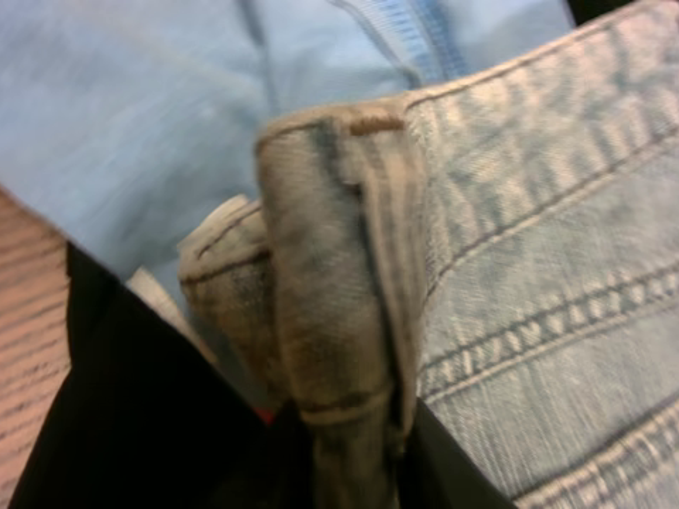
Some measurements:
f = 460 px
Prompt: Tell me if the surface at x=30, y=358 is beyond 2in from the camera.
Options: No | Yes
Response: Yes

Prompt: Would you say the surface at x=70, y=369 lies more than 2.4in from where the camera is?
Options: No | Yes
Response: Yes

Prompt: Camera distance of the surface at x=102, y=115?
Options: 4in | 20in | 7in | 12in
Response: 4in

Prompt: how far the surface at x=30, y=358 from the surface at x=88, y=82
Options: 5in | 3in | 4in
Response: 3in

